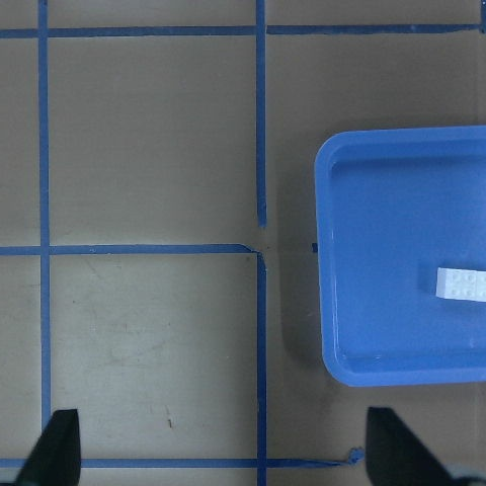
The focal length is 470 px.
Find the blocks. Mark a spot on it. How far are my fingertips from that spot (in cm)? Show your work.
Where the fingertips would meet: pixel (225, 412), depth ≈ 16.0 cm
Blocks: pixel (470, 284), depth ≈ 49.8 cm
Forward = object depth − fingertip depth = 49.8 − 16.0 = 33.8 cm
Right of the fingertips ≈ 28.6 cm
Down from the fingertips ≈ -1.4 cm
Straight-line distance = √(forward² + right² + down²) = √(33.8² + 28.6² + (-1.4)²) = 44.3 cm
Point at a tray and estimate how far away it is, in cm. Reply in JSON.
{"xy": [324, 303], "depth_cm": 48.7}
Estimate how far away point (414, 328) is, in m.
0.516
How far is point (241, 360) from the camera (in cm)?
52.2
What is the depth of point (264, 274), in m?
0.521
